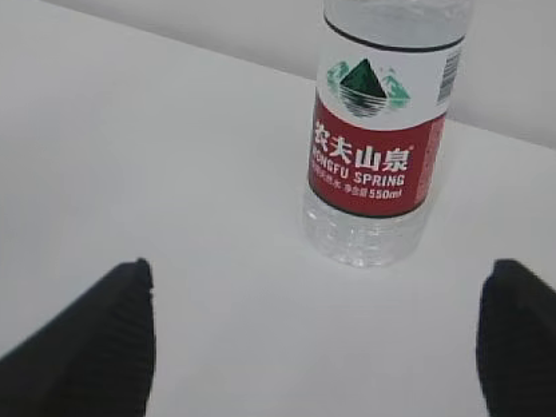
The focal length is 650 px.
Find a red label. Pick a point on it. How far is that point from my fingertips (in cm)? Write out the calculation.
Where the fingertips would meet: pixel (313, 285), depth ≈ 12.1 cm
Red label: pixel (368, 173), depth ≈ 30.0 cm
Ahead = object depth − fingertip depth = 30.0 − 12.1 = 17.9 cm
Right of the fingertips ≈ 2.3 cm
Down from the fingertips ≈ -1.4 cm
Straight-line distance = √(ahead² + right² + down²) = √(17.9² + 2.3² + (-1.4)²) = 18.1 cm
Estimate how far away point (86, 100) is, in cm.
45.2
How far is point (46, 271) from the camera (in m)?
0.316
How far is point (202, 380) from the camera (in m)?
0.272
